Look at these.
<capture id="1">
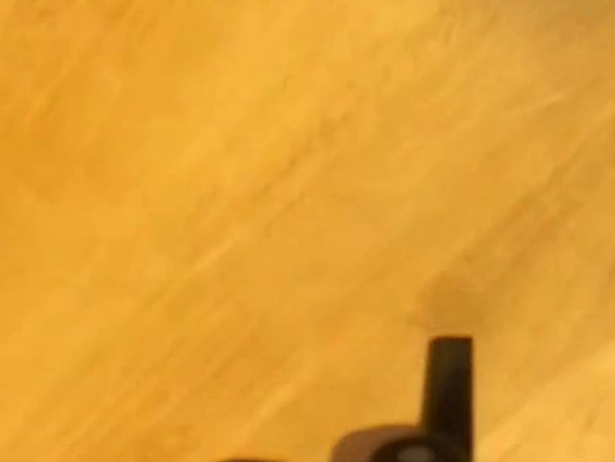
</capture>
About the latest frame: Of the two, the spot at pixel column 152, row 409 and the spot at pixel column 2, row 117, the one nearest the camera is the spot at pixel column 2, row 117.
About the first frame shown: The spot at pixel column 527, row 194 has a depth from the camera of 15.0 inches.
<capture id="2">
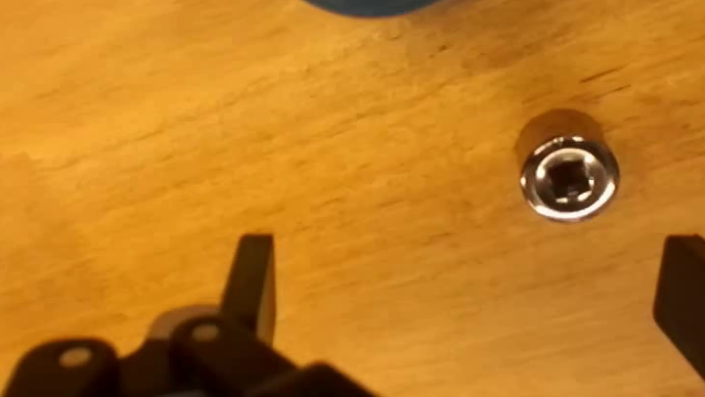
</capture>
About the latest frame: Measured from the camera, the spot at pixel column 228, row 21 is 9.2 inches away.
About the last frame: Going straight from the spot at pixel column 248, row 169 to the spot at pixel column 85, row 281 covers 3.4 inches.
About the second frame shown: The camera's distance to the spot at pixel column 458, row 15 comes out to 8.7 inches.
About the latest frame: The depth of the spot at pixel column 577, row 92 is 8.7 inches.
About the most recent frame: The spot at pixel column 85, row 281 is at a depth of 11.1 inches.
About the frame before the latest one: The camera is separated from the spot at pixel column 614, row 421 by 16.9 inches.
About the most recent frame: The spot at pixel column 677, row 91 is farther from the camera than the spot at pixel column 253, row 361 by 4.3 inches.
